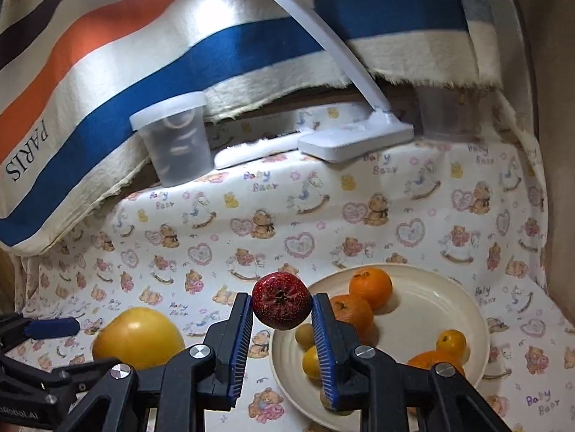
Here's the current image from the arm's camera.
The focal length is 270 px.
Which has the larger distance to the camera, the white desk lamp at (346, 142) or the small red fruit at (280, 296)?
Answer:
It would be the white desk lamp.
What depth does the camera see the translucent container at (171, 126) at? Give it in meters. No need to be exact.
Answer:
It's 0.28 m away.
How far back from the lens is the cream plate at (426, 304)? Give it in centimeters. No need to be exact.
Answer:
Its depth is about 24 cm.
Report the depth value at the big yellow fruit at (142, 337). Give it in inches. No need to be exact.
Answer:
8 in from the camera.
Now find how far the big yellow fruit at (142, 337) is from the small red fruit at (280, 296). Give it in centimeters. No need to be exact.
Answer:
Roughly 15 cm in a straight line.
